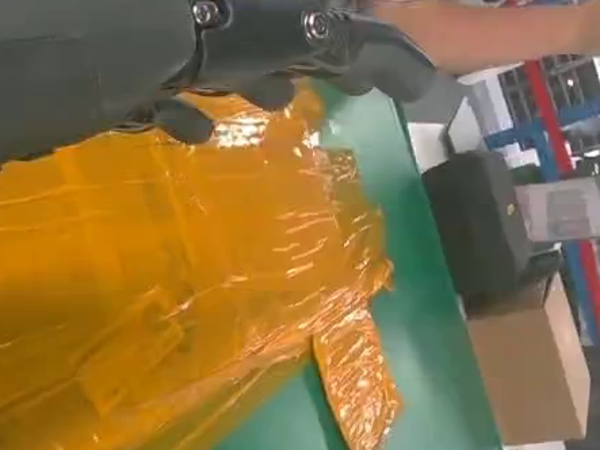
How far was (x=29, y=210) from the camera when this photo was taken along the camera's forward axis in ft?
0.95

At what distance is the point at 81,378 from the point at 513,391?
77.8 cm

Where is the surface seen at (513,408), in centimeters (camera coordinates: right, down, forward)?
(34.0, 29.2, 90.3)

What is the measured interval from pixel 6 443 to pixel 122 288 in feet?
0.34

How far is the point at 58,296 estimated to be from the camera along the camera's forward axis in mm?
290

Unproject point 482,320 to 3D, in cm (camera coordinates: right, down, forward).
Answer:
(28.9, 15.2, 90.8)

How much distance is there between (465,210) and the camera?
91.1cm

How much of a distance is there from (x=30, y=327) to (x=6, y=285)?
2.3 cm

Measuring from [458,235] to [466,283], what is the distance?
0.08m

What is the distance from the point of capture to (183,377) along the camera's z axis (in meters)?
0.35

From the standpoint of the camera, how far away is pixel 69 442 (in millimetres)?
274

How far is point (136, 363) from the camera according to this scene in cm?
32.2

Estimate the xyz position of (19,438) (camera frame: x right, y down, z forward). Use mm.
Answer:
(-125, 95, 254)

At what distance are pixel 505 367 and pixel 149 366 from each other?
0.72 meters

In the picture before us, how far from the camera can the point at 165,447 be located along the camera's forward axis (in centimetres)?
32.9

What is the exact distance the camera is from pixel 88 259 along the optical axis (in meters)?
0.31

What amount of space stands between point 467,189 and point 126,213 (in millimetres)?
672

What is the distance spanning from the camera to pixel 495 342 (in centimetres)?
90.2
